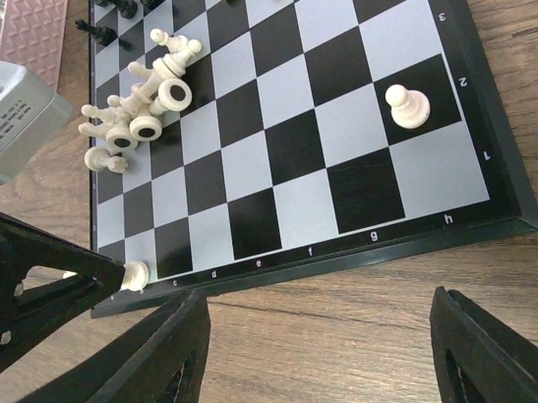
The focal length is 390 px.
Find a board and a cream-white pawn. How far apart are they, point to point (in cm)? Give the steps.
Board: pixel (287, 176), depth: about 19.2 cm
Cream-white pawn: pixel (409, 104), depth: about 15.1 cm
Offset in the image plane: about 5.8 cm
Depth offset = 19.2 - 15.1 = 4.1 cm
Straight-line distance = sqrt(offset in the image plane^2 + depth offset^2) = sqrt(5.8^2 + 4.1^2) = 7.1 cm
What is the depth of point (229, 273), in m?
0.20
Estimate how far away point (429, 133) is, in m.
0.16
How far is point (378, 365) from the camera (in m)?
0.17
